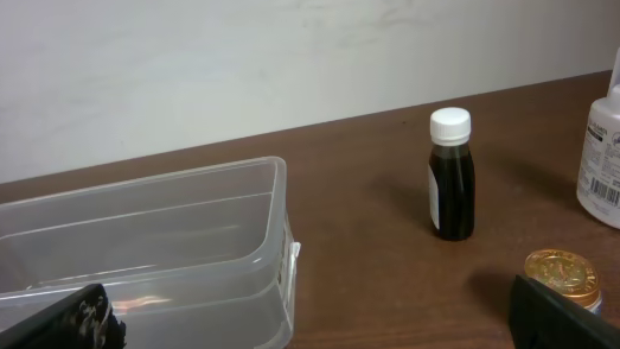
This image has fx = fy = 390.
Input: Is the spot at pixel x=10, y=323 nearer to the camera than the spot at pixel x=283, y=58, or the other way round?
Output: The spot at pixel x=10, y=323.
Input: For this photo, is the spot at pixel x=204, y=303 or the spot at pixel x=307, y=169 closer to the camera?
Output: The spot at pixel x=204, y=303.
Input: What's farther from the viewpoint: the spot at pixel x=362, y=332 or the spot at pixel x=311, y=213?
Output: The spot at pixel x=311, y=213.
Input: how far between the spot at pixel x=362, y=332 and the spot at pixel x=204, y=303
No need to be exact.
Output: 0.12 metres.
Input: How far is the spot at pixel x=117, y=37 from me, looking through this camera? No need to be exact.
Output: 0.56 metres.
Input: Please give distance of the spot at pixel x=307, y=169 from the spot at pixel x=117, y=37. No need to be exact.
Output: 0.36 metres.
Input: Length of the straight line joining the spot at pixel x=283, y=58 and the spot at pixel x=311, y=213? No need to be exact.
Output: 0.28 metres.
